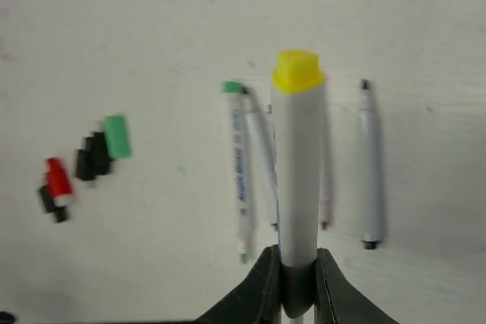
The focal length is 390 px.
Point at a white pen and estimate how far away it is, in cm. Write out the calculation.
Pixel: (370, 184)
Endpoints: (364, 80), (373, 249)
Size in the image = √((373 − 364)² + (249 − 80)²) = 169 px
Real size ≈ 8.8 cm
Depth = focal length × real size / size in the image = 390 × 8.8 / 169 = 20.3 cm
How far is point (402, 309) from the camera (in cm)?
20.7
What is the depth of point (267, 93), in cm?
22.8
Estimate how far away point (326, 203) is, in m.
0.219
